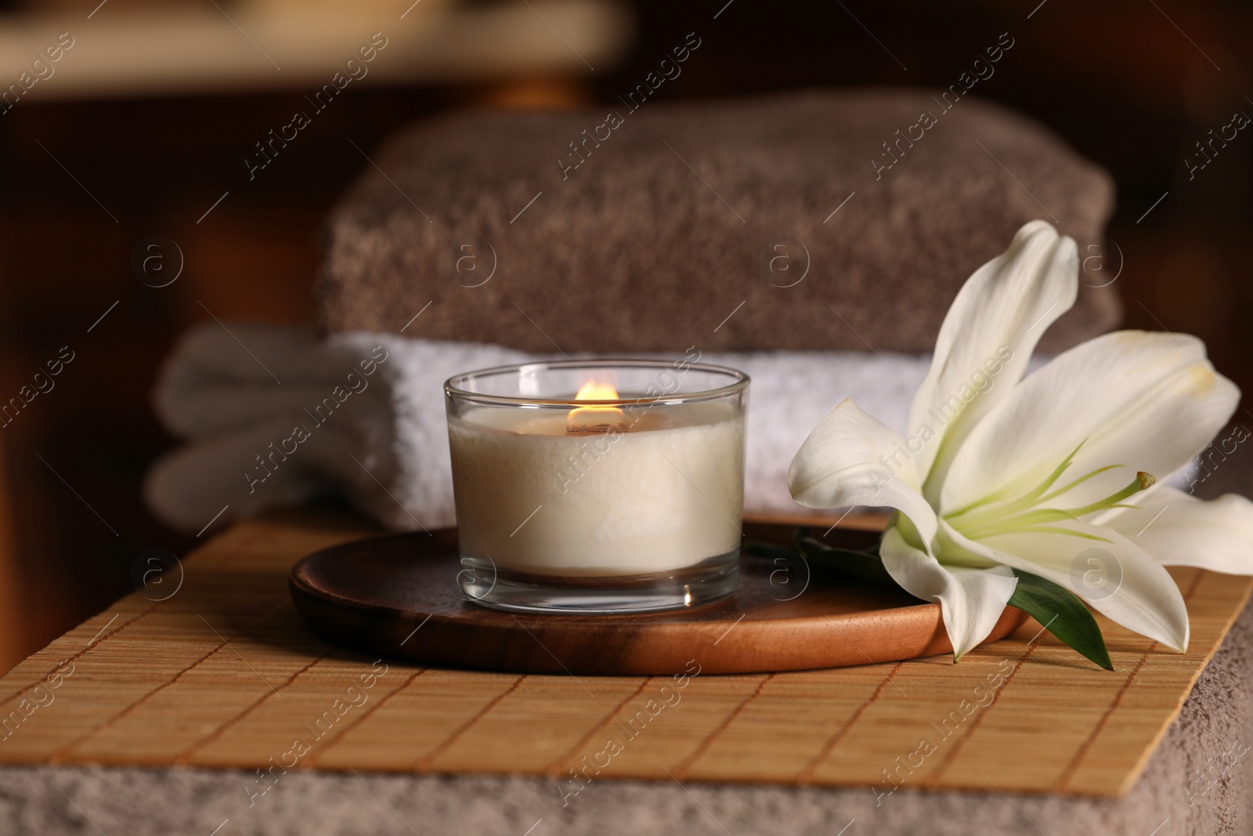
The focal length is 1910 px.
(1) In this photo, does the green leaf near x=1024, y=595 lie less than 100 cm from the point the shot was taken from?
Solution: yes
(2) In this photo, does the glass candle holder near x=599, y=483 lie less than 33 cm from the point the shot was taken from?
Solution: no
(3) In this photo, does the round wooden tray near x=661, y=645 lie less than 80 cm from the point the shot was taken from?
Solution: yes
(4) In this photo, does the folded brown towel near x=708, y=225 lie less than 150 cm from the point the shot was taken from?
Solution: yes
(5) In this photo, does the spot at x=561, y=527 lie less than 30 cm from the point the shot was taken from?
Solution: no
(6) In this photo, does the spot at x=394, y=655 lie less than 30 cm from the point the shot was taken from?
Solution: no
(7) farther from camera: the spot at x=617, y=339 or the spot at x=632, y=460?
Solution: Of the two, the spot at x=617, y=339 and the spot at x=632, y=460, the farther is the spot at x=617, y=339.
